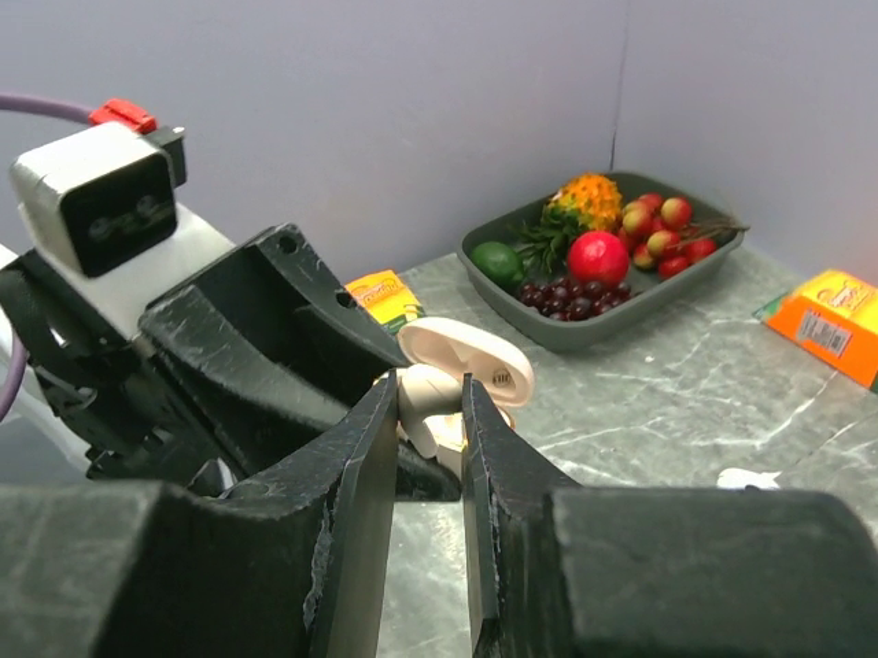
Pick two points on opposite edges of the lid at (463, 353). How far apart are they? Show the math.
Actual size ≈ 5.1 cm
Edges: (405, 325), (533, 388)
Apparent size = √((533 − 405)² + (388 − 325)²) = 143 px
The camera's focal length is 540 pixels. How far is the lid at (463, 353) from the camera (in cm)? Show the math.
Depth = focal length × actual size / apparent size = 540 × 5.1 / 143 = 19.3 cm
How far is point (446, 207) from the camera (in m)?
0.825
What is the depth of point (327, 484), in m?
0.078
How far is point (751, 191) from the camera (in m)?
0.740
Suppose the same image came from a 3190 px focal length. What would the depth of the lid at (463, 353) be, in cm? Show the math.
Depth = focal length × actual size / apparent size = 3190 × 5.1 / 143 = 113.8 cm
